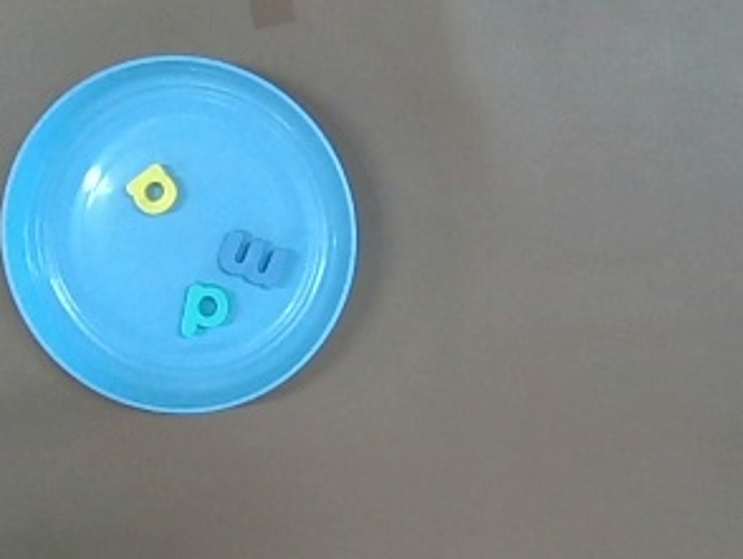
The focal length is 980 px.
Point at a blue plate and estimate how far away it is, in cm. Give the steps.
Location: (178, 211)
Endpoints: (178, 56), (178, 411)
Span in pixels = 411 - 56 = 355 px
Real span ≈ 19.8 cm
Distance from the camera = focal length × real span / span in pixels = 980 × 19.8 / 355 = 54.7 cm
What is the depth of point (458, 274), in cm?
57.0
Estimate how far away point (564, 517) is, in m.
0.59
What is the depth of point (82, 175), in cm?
55.3
